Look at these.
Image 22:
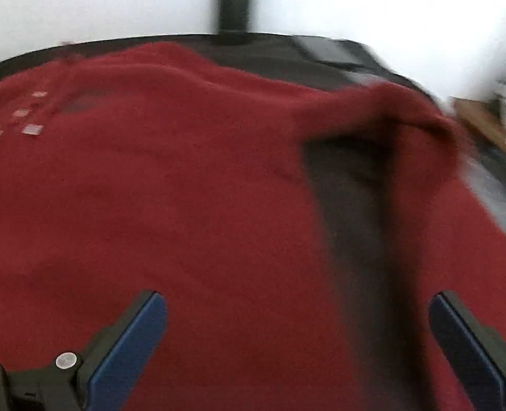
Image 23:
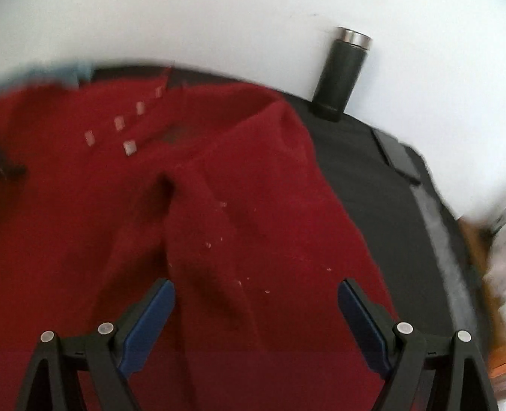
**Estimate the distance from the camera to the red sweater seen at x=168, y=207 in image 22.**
18.3cm

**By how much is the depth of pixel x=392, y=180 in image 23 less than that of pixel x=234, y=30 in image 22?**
18.1cm

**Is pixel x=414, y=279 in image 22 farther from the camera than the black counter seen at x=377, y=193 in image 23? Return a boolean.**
false

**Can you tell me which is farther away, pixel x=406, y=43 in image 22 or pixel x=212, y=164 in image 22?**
pixel x=406, y=43 in image 22

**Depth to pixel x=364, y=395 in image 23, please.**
9.1cm

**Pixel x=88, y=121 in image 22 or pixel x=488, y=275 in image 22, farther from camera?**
pixel x=88, y=121 in image 22

